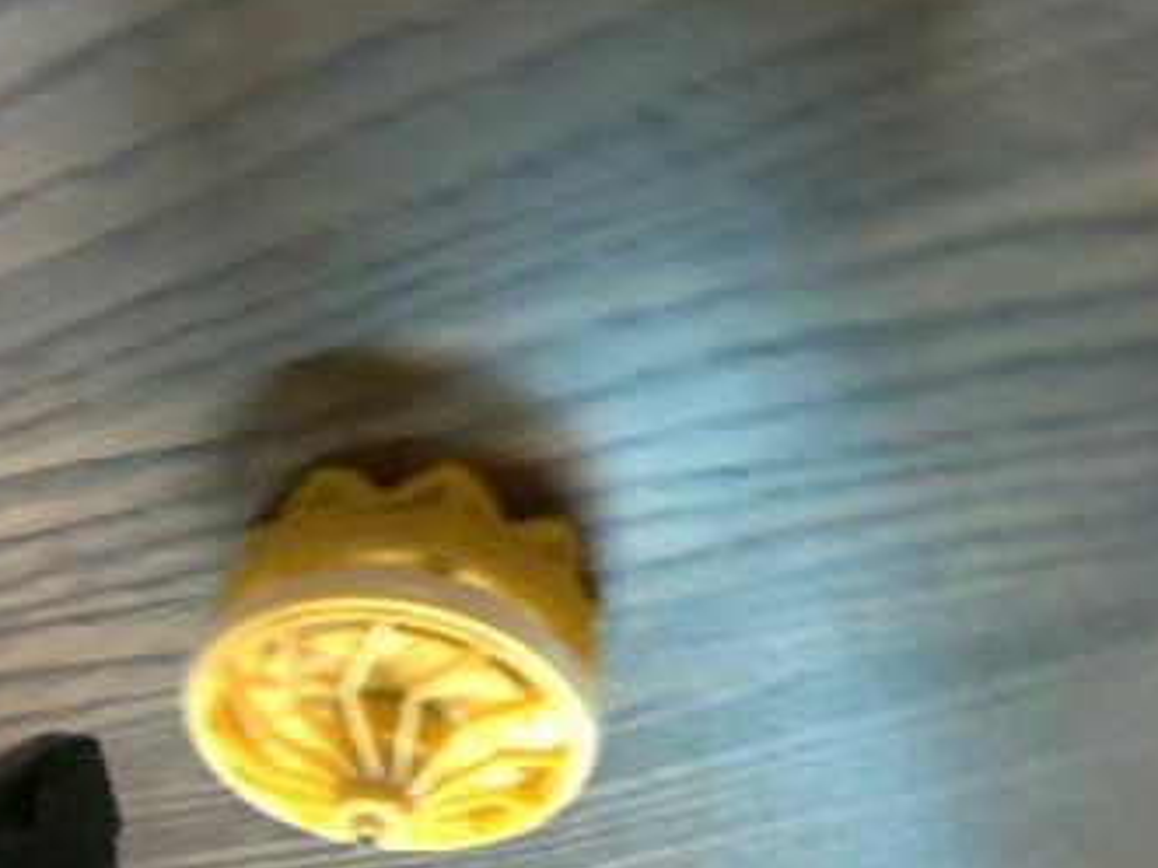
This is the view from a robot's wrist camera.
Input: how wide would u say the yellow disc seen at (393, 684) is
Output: 46 millimetres
